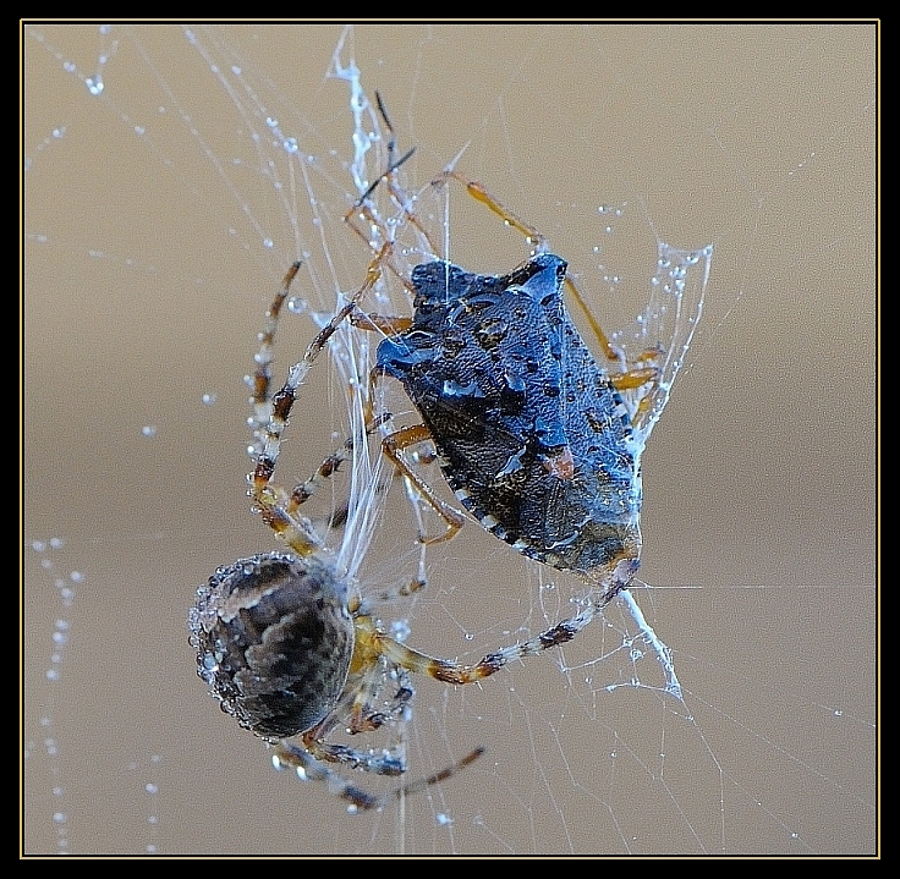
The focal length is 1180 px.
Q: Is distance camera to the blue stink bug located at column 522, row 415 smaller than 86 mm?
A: yes
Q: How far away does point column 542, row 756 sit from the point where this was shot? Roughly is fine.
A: 59 mm
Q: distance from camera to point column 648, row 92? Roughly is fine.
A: 60 mm
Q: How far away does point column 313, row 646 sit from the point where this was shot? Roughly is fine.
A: 47 mm
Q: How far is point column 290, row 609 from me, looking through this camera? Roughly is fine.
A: 47 mm
